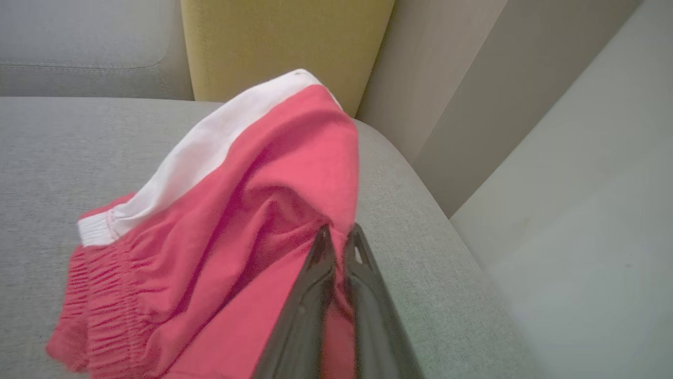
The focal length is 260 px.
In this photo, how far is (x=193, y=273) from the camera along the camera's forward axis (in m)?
0.119

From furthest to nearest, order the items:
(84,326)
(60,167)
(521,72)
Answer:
(521,72)
(60,167)
(84,326)

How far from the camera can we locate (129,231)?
143 millimetres

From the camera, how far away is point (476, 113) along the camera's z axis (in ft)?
1.302

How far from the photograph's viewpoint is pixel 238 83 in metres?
0.403

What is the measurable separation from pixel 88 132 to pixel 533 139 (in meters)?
0.666

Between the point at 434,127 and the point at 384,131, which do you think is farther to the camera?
the point at 384,131

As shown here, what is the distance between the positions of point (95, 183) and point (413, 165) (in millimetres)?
403

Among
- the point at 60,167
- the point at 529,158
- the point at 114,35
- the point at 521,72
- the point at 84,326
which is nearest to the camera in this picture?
the point at 84,326

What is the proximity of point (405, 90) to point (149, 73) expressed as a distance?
0.426 m

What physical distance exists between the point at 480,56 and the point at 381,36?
182mm

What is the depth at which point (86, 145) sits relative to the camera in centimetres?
21.7

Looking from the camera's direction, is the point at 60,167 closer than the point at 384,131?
Yes

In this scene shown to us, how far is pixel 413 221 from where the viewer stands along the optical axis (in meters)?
0.279

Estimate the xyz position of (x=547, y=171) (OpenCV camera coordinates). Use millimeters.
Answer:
(391, -73, 471)

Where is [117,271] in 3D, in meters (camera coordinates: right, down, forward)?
(-0.115, 0.032, 0.132)

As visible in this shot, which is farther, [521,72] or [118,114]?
[521,72]

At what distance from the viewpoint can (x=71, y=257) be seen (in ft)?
0.475

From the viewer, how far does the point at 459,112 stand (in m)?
0.383

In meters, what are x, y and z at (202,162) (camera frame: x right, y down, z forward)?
(-0.069, -0.024, 0.132)

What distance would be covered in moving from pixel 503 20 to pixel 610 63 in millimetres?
255

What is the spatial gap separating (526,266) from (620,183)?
0.675 ft

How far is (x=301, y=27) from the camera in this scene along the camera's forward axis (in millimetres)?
368
